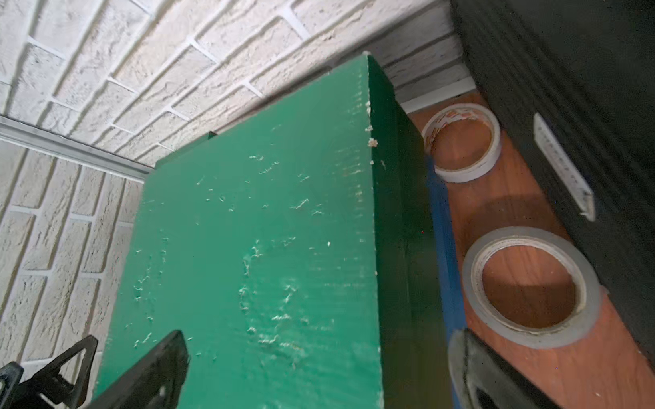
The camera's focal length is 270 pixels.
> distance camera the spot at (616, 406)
9.0 inches
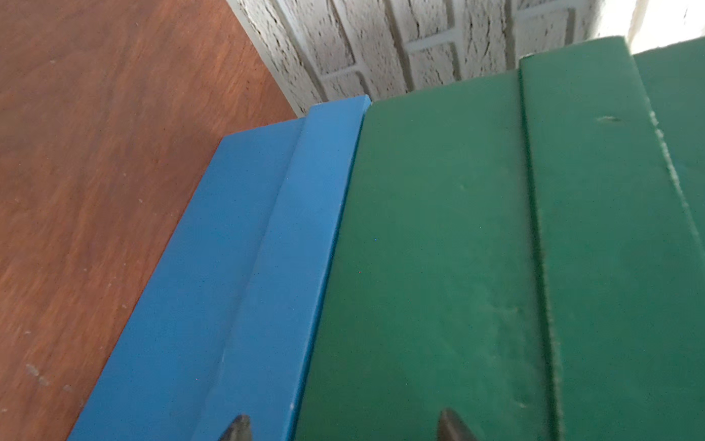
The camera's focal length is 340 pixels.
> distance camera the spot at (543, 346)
3.9 inches
